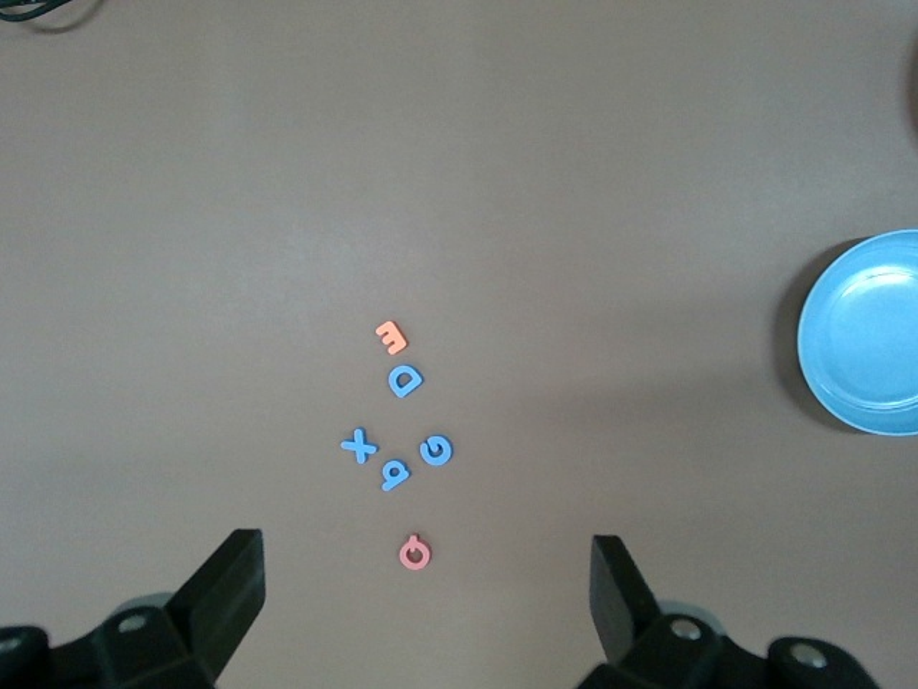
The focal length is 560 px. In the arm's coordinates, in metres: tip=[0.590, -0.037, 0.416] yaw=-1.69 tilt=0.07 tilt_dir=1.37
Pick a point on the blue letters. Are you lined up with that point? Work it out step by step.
Blue letters: at (392, 470)
Going straight down, the gripper lands at: (481, 376)
Gap right in the picture ≈ -0.097 m
Gap up in the picture ≈ -0.101 m
Picture right, in the arm's axes = (cos(yaw), sin(yaw)) = (cos(-1.69), sin(-1.69)) = (-0.119, -0.993)
Picture up, in the arm's axes = (-sin(yaw), cos(yaw)) = (0.993, -0.119)
Move = gap right * picture right + gap up * picture up = -0.097 * (-0.119, -0.993) + (-0.101) * (0.993, -0.119) = (-0.089, 0.108) m
Goal = tip + move = (0.590, -0.037) + (-0.089, 0.108) = (0.501, 0.071) m
Length of the move = sqrt((-0.089)^2 + 0.108^2) = 0.140 m
Lined up (within 0.02 m)? 0.140 >= 0.02, so no
